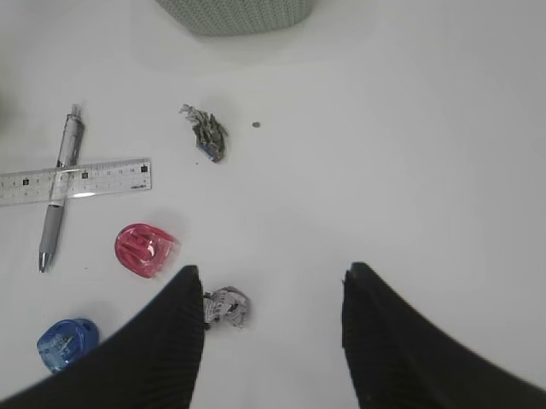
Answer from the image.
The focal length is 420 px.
Distance of the crumpled paper at pixel (227, 305) from the lens (centimetres)? Just the number.

29.0

What is the up/down distance the TCP must travel in the tool frame to align with the crumpled paper at pixel (227, 305) (centimetres)? Just the number. Use signs: + is down.

+12.0

Find the left/right offset of the crumpled paper at pixel (227, 305) relative to the tips of the gripper. Use centimetres. Just the number. Count left as positive.

+2.8

